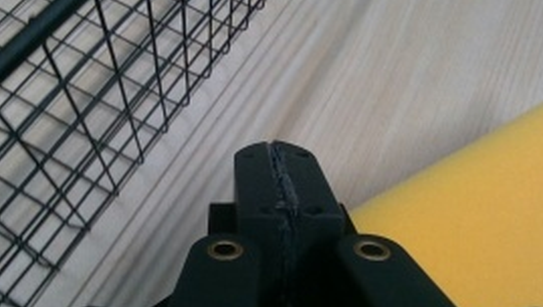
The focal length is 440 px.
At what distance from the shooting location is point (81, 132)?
0.140 metres

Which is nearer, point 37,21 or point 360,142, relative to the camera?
point 37,21

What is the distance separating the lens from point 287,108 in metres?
0.157

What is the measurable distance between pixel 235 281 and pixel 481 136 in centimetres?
13.0

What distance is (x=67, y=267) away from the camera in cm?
12.2

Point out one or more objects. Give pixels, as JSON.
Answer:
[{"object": "sponge", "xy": [533, 241]}, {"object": "basket", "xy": [9, 89]}]

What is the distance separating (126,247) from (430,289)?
0.092m

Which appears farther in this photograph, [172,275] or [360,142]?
[360,142]

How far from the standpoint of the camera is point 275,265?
0.079m

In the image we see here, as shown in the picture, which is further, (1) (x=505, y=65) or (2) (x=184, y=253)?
(1) (x=505, y=65)

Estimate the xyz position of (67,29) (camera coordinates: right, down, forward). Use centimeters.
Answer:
(-7.7, -4.7, 15.8)

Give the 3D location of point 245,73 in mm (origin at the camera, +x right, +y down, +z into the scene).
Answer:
(-10, -29, 161)

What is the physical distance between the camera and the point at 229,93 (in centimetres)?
15.6

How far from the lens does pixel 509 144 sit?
5.54 inches

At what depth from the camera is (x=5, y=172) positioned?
0.431 feet

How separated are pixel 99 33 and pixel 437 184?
12.8 cm

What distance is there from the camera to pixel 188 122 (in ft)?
0.488

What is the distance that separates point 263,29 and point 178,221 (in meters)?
0.083
